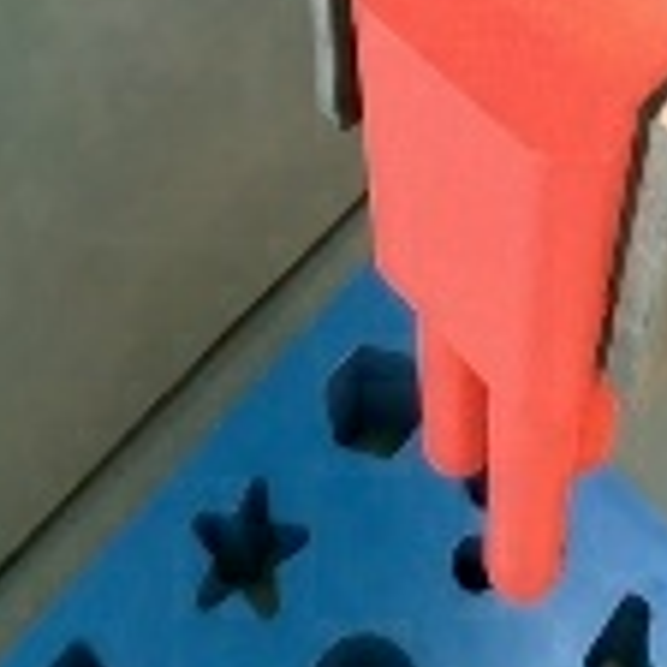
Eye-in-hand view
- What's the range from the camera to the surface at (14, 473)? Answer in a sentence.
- It's about 0.420m away.
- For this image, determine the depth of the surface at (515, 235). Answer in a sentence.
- The camera is 0.124m from the surface at (515, 235).
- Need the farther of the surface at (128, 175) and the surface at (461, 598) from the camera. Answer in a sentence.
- My answer is the surface at (128, 175).
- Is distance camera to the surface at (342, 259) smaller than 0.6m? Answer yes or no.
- Yes
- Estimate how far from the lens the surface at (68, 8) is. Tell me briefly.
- About 0.377m from the camera.
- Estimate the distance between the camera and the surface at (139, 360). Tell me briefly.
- Approximately 0.444m.
